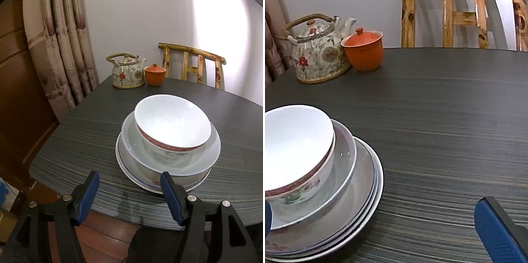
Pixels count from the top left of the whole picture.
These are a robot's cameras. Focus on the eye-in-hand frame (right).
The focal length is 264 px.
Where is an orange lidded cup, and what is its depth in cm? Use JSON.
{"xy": [364, 50], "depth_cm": 48.8}
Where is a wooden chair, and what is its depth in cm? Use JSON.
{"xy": [465, 20], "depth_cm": 61.1}
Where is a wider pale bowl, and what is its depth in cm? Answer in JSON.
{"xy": [345, 160], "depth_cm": 22.6}
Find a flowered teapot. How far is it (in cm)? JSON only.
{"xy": [320, 52], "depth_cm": 50.6}
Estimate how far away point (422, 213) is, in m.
0.25
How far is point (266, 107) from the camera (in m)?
0.50
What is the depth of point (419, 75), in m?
0.48
